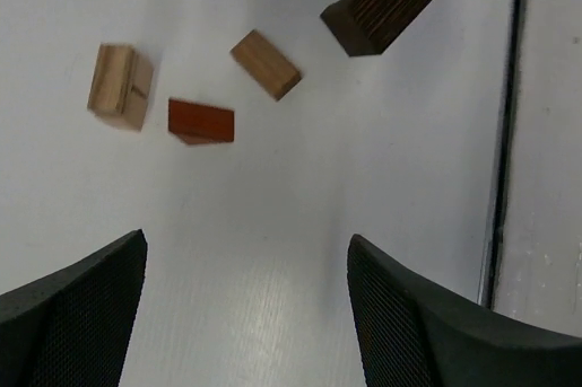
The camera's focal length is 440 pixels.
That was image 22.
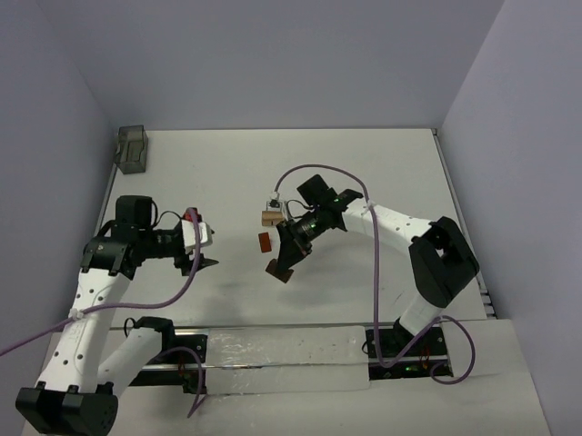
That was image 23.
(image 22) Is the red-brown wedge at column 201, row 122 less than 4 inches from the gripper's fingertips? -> Nope
